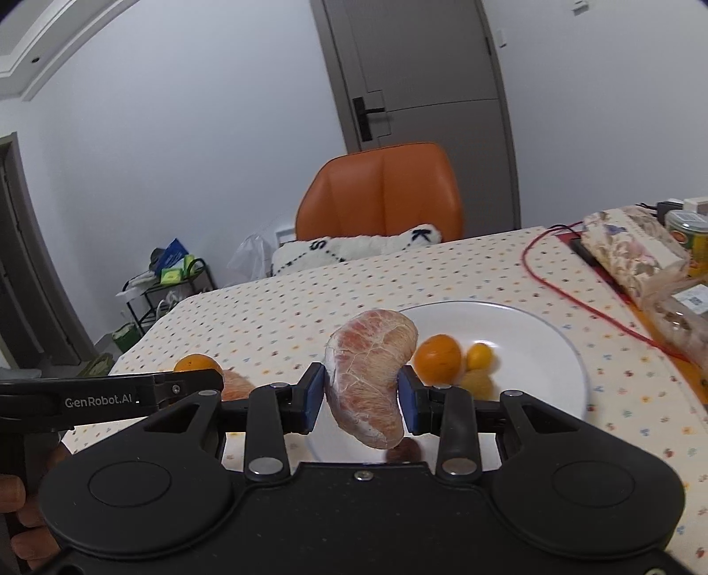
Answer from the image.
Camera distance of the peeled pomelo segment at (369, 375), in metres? 0.131 metres.
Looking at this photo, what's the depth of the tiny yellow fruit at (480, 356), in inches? 10.0 inches.
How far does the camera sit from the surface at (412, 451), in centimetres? 19.8 centimetres.
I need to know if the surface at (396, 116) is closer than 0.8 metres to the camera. No.
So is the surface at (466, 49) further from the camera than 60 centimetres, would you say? Yes.
